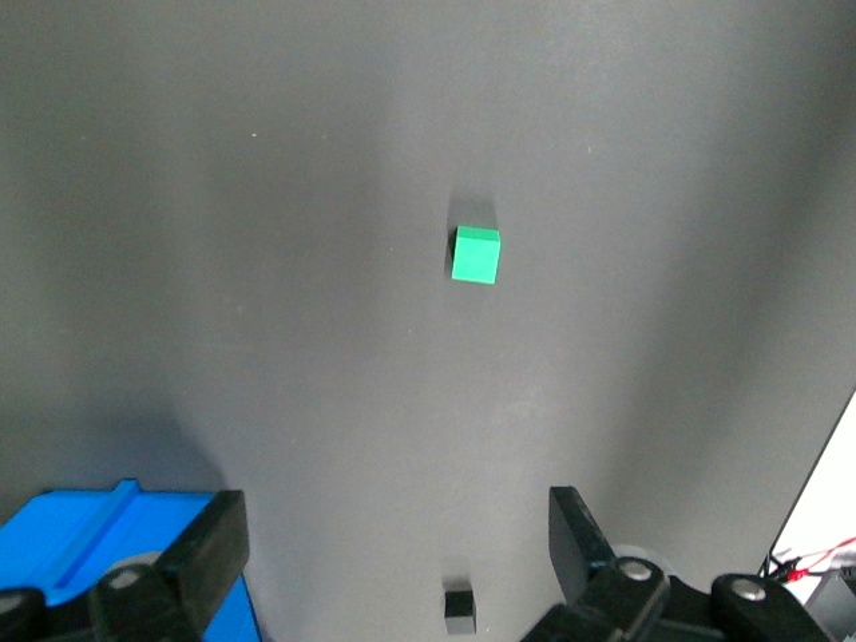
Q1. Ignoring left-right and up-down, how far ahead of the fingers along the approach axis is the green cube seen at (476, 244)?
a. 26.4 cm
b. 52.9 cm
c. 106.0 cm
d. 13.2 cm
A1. a

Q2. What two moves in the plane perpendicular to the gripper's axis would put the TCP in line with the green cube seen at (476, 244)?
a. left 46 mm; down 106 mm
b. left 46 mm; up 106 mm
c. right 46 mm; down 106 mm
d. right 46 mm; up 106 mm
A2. d

